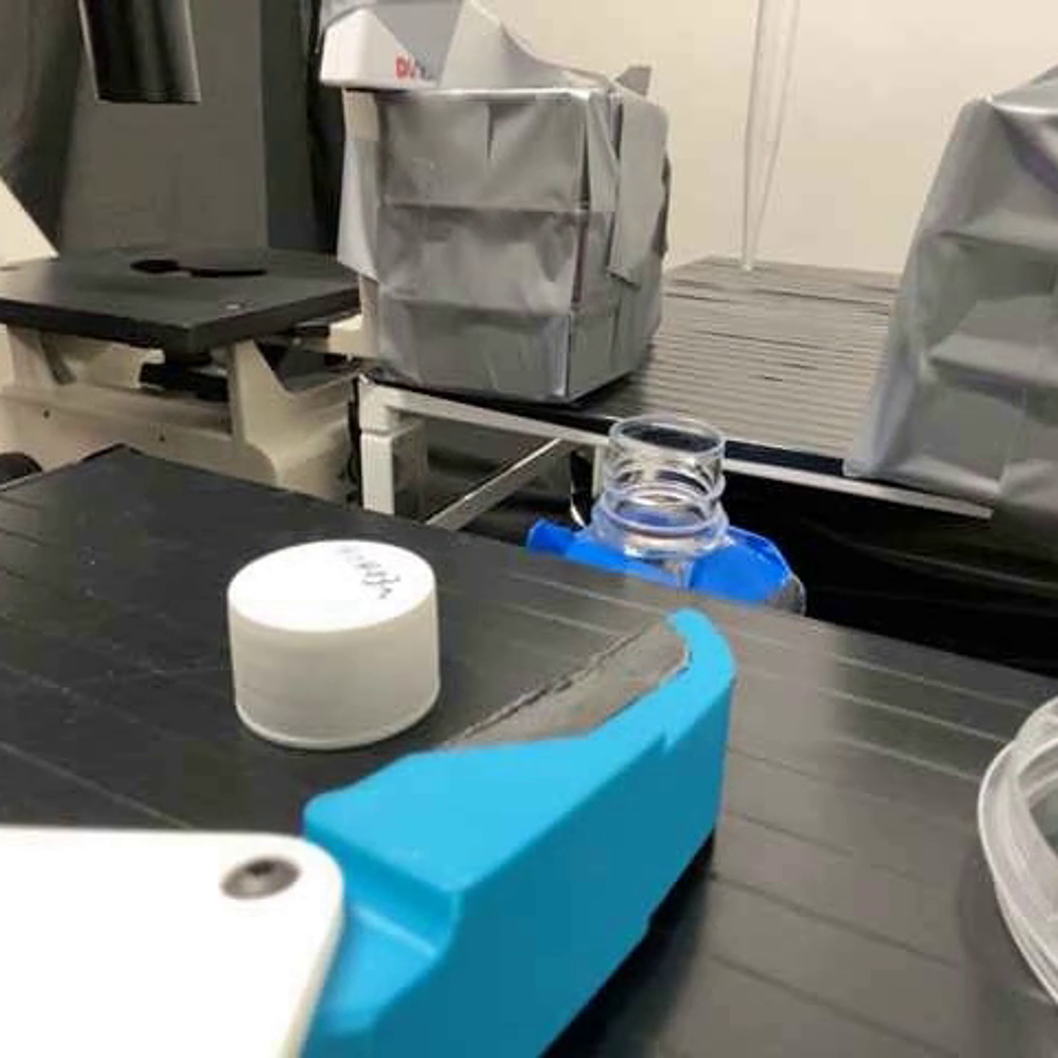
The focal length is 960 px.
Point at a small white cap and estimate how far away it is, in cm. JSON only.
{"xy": [333, 618], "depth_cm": 17.0}
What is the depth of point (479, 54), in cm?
38.6
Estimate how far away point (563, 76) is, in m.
0.387
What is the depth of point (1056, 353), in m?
0.273
